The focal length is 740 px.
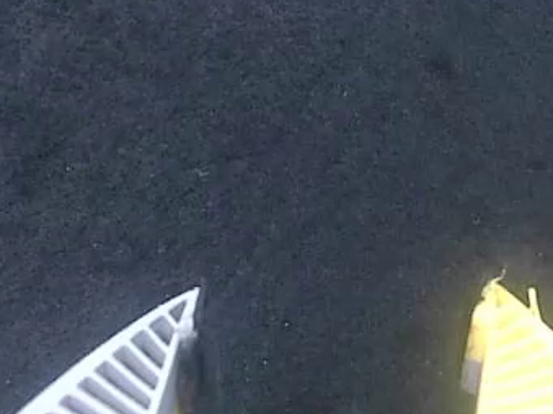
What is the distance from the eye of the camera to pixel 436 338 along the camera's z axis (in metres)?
0.23

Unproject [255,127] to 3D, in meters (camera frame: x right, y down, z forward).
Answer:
(-0.007, -0.026, 0.243)

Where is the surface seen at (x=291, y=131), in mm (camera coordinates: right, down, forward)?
(5, -25, 246)

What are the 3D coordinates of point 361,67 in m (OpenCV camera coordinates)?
(0.031, -0.050, 0.267)

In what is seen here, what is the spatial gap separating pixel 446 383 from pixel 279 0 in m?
0.14

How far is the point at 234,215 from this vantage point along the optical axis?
0.23 meters

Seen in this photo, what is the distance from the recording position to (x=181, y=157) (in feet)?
0.76

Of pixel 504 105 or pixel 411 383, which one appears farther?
pixel 504 105

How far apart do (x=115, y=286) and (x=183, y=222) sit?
0.092 feet

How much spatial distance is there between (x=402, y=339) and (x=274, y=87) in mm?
94

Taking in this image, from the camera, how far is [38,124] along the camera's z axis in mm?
222

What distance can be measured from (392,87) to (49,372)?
15.1 cm

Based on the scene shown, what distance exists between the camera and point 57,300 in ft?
0.66

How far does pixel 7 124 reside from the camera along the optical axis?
0.718 feet

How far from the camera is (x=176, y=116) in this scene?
236 mm

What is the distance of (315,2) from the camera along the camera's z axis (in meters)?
0.27

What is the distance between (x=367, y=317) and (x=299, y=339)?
0.02 meters

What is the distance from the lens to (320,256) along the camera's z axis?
230 millimetres

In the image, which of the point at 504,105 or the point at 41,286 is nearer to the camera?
the point at 41,286
